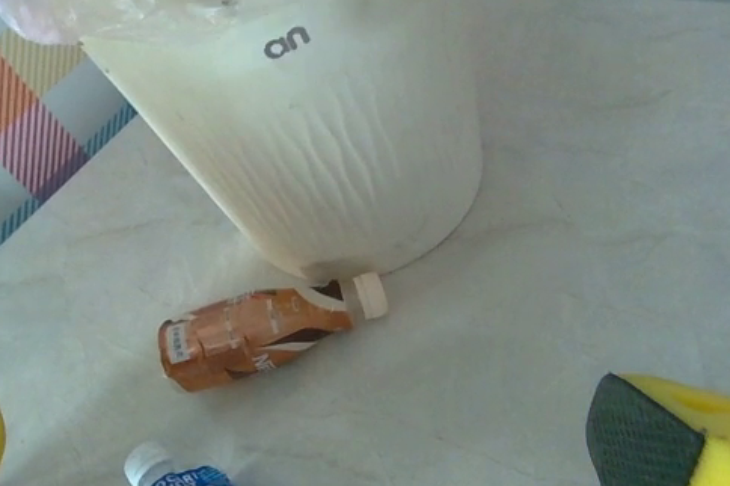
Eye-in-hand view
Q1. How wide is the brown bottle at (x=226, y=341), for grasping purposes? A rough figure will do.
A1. 54mm

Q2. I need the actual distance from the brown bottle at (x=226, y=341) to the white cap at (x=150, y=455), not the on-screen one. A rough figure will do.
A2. 87mm or so.

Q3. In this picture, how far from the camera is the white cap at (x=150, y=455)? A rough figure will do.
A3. Its depth is about 387mm.

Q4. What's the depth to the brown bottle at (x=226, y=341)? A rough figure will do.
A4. It's 407mm away.

